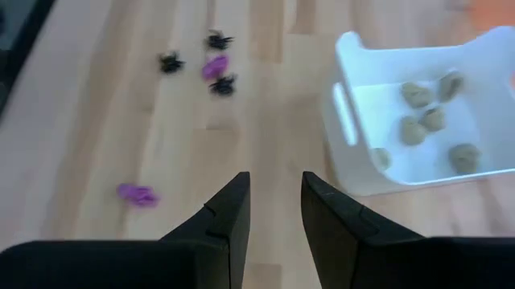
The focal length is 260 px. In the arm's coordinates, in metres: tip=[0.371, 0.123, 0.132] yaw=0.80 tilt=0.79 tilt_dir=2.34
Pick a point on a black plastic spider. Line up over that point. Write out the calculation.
Black plastic spider: pixel (217, 41)
Where the gripper would land: (262, 227)
Offset right in the picture ≈ -0.052 m
Offset up in the picture ≈ 0.206 m
Picture right, in the arm's axes = (cos(yaw), sin(yaw)) = (cos(0.80), sin(0.80)) = (0.697, 0.717)
Picture up, in the arm's axes = (-sin(yaw), cos(yaw)) = (-0.717, 0.697)
Move = offset right × picture right + offset up × picture up = -0.052 × (0.697, 0.717) + 0.206 × (-0.717, 0.697) = (-0.184, 0.106) m
New position = tip + move = (0.371, 0.123) + (-0.184, 0.106) = (0.187, 0.229) m
Distance to move = √((-0.184)² + 0.106²) = 0.212 m
Lined up before moving (within 0.02 m)? 0.212 ≥ 0.02, so no
